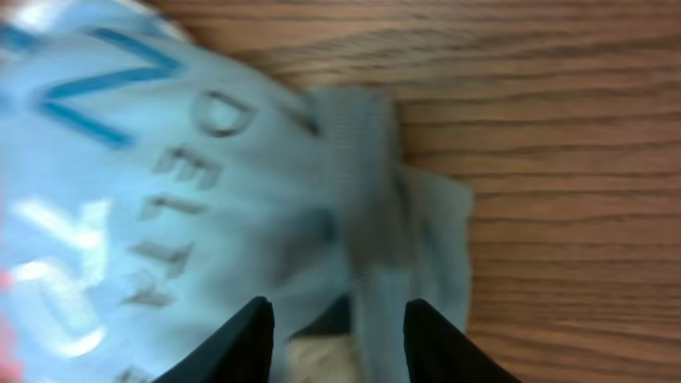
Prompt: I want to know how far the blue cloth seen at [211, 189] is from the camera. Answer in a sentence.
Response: I'd estimate 9.8 cm.

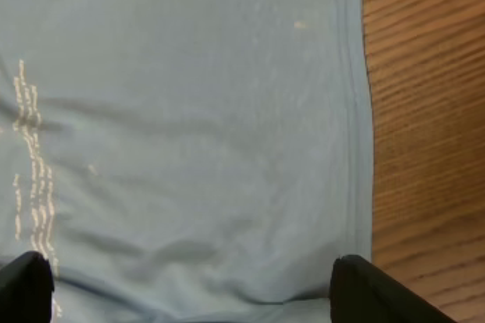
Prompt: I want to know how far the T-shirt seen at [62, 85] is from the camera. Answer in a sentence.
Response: I'd estimate 35.5 cm.

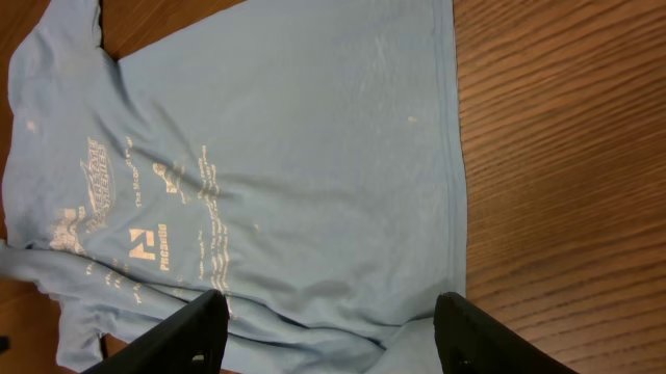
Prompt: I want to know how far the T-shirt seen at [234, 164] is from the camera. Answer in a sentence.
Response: I'd estimate 35.5 cm.

